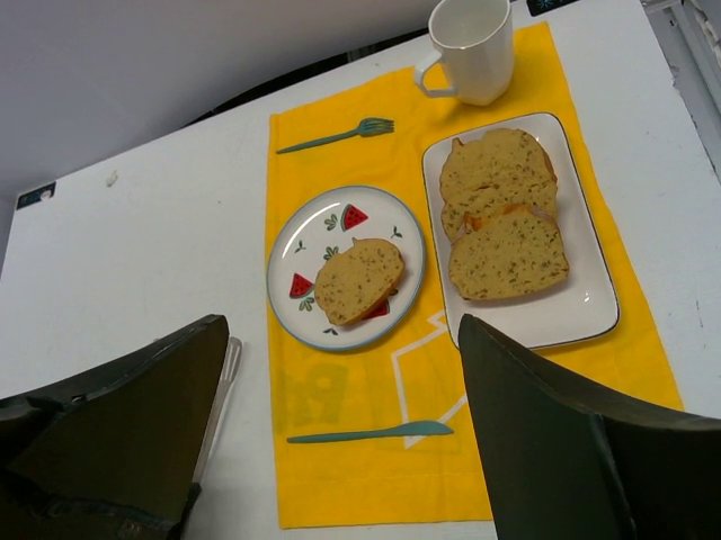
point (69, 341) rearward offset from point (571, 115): 8.1 inches
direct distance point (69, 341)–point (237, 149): 16.1 inches
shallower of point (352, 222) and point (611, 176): point (611, 176)
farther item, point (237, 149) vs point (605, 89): point (237, 149)
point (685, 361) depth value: 15.2 inches
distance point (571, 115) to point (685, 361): 11.2 inches
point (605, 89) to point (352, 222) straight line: 12.8 inches
